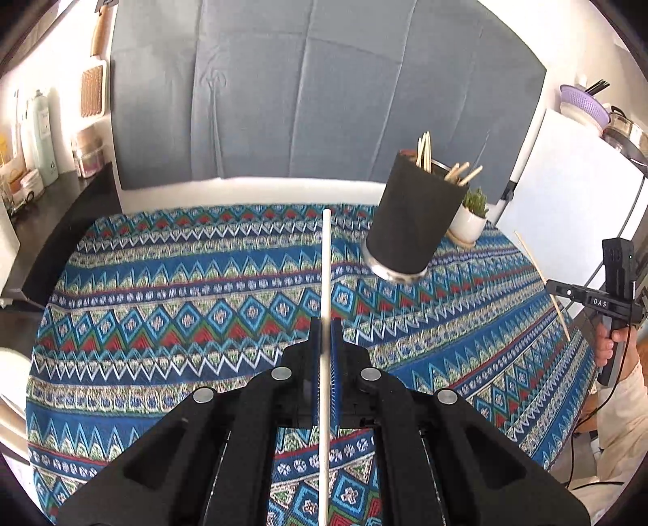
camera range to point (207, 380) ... 19.6 centimeters
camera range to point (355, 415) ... 6.6 centimeters
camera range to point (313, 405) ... 7.0 centimeters
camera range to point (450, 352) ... 27.3 centimeters
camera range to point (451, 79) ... 42.2 centimeters
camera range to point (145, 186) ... 42.1 centimeters
